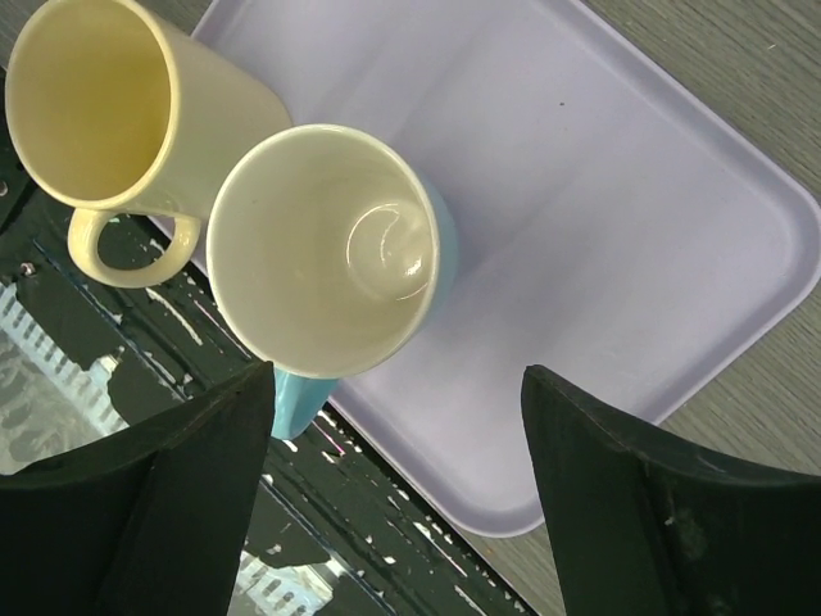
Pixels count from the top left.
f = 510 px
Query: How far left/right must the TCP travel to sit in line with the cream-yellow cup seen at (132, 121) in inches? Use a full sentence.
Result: I need to move sideways to line up with the cream-yellow cup seen at (132, 121), and the move is 4.9in left.
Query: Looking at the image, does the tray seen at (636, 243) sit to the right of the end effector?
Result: yes
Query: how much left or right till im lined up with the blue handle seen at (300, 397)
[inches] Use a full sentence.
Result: To line the gripper up with the blue handle seen at (300, 397), it needs to move 1.4in left.
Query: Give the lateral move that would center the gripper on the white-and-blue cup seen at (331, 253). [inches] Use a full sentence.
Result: The left-right offset of the white-and-blue cup seen at (331, 253) with respect to the end effector is 1.3in left.
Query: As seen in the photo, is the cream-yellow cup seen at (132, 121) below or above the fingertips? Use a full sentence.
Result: In the photo, the cream-yellow cup seen at (132, 121) is above the fingertips.
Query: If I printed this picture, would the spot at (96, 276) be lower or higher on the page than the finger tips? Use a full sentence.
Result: The spot at (96, 276) is higher in the picture.
